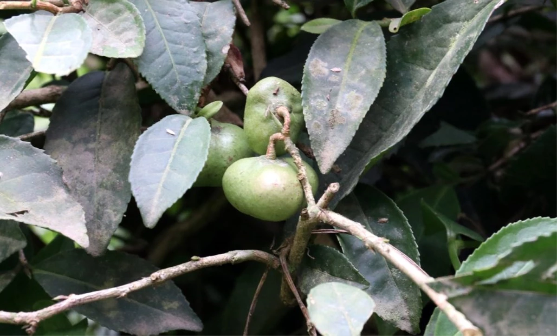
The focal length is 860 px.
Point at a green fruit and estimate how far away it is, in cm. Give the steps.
Position in the image: (267, 187)
Opposite edges: (222, 183), (315, 190)
Size in pixels = sqrt((315 - 222)**2 + (190 - 183)**2) = 93 px
True size ~ 2.7 cm
Distance = focal length * true size / size in pixels = 860 * 2.7 / 93 = 25.0 cm
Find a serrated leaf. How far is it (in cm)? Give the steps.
Position in the image: (98, 147)
Opposite edges: (96, 254), (98, 73)
Size in pixels = sqrt((98 - 96)**2 + (254 - 73)**2) = 181 px
True size ~ 5.7 cm
Distance = focal length * true size / size in pixels = 860 * 5.7 / 181 = 27.1 cm
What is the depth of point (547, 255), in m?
0.212
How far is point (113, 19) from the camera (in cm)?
25.7
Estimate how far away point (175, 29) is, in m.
0.265
